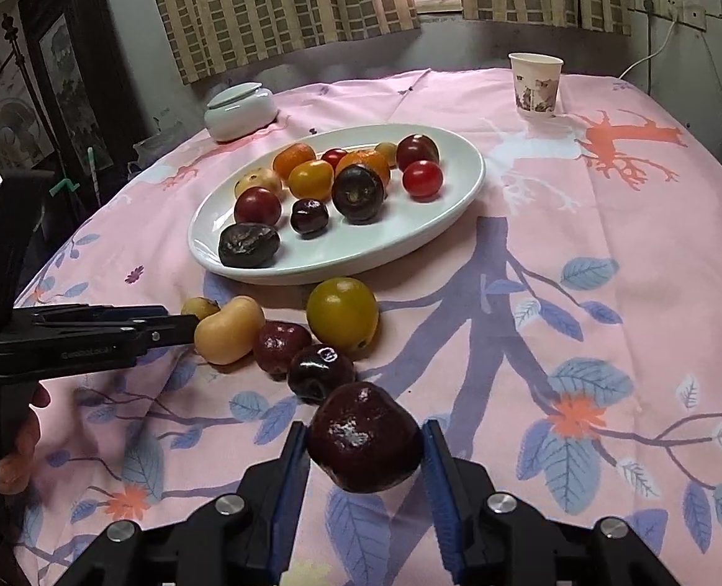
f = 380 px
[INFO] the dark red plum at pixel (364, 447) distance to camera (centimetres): 10
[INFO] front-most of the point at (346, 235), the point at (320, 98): point at (346, 235)
